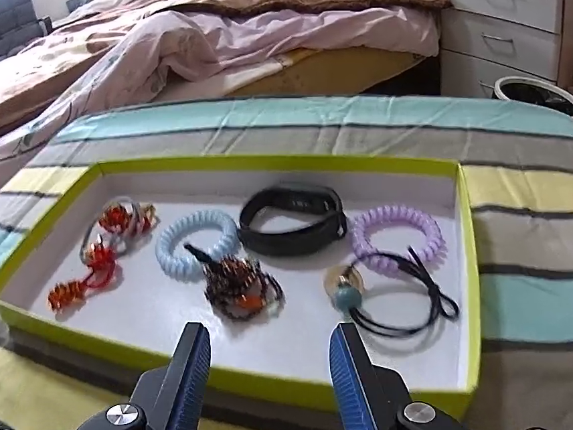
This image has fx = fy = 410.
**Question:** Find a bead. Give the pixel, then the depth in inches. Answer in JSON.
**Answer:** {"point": [397, 303], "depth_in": 8}

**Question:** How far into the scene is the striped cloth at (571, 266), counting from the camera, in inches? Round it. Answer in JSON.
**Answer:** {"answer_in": 7}

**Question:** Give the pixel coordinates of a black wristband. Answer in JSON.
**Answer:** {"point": [294, 212]}

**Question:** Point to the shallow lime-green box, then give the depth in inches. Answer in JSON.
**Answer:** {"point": [471, 252], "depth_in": 7}

